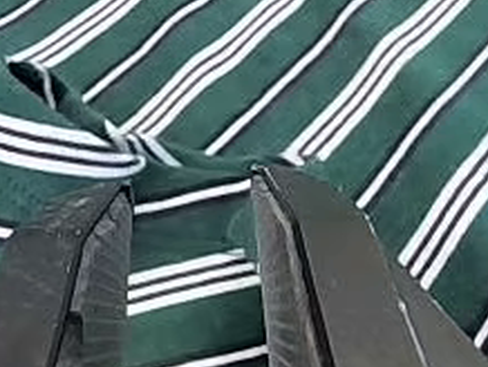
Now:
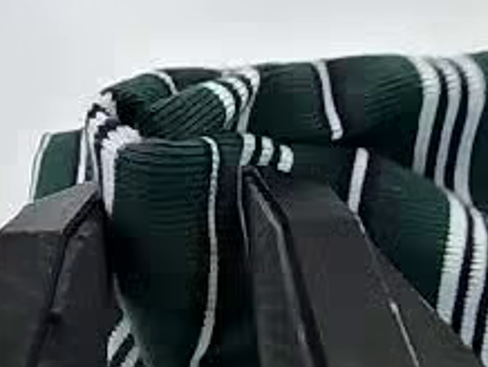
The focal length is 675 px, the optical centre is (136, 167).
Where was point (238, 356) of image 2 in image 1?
moved
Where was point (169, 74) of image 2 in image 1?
moved
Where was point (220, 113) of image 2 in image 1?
moved
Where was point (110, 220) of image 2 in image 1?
on the gripper
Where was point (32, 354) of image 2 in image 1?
on the gripper
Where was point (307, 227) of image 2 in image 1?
on the gripper
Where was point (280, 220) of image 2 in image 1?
on the gripper
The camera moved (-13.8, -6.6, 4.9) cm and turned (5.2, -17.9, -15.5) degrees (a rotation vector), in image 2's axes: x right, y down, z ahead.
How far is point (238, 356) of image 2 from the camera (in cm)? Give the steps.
Same point in image 1: it moved, so can't triangulate
Depth ≈ 10.1 cm
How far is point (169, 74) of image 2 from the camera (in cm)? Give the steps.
Same point in image 1: it moved, so can't triangulate
Depth ≈ 11.1 cm
